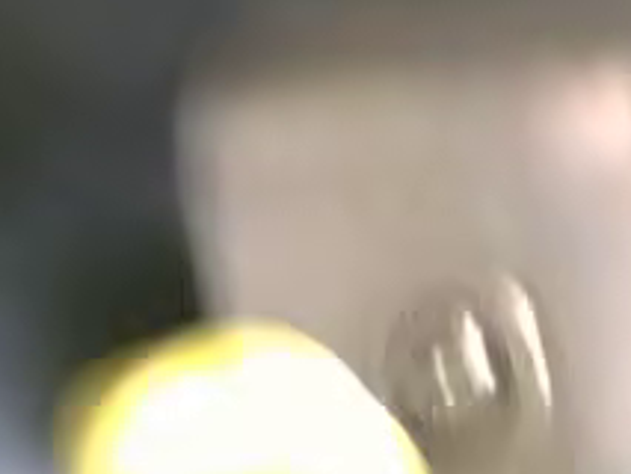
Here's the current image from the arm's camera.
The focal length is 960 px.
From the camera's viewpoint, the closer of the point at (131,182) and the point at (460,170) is the point at (131,182).
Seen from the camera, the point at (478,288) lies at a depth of 35.9 centimeters.
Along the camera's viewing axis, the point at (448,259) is 35.4 centimeters out.
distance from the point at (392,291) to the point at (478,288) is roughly 3.6 centimeters
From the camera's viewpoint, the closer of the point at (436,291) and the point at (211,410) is the point at (211,410).
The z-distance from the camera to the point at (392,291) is 34.1 centimeters.
